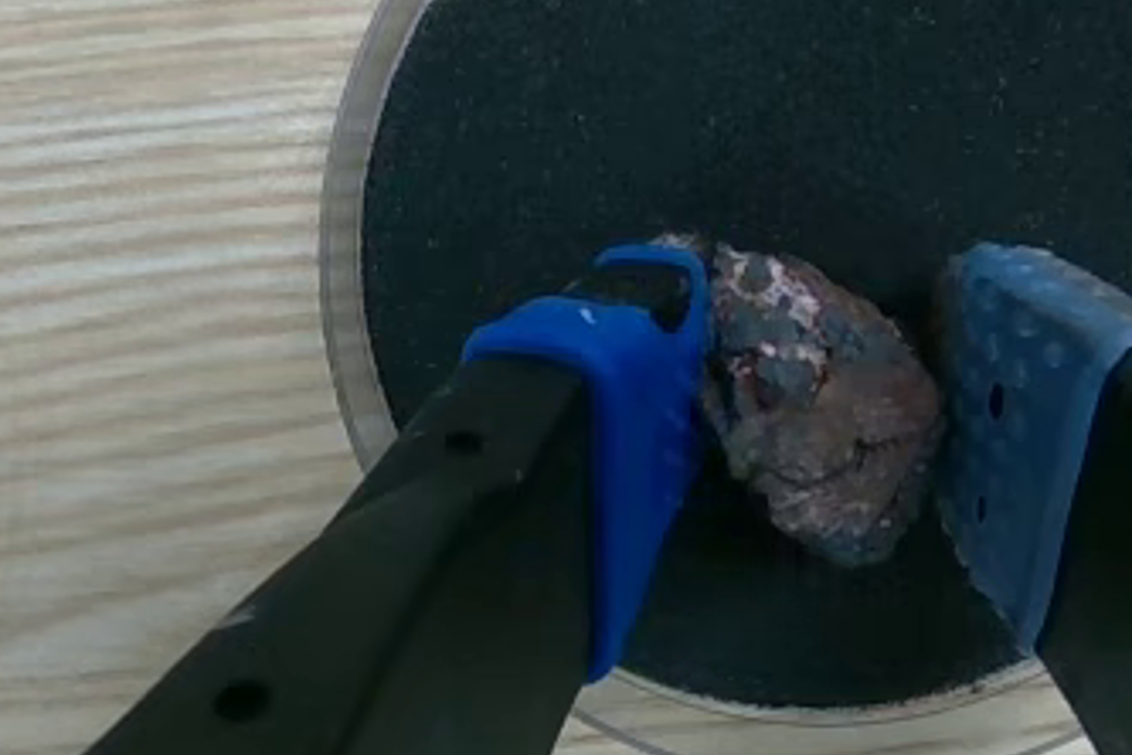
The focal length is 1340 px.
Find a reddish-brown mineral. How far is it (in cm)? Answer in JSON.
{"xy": [817, 413], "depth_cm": 14.1}
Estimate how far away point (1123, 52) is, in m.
0.127
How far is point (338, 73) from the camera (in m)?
0.121
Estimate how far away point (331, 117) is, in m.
0.121
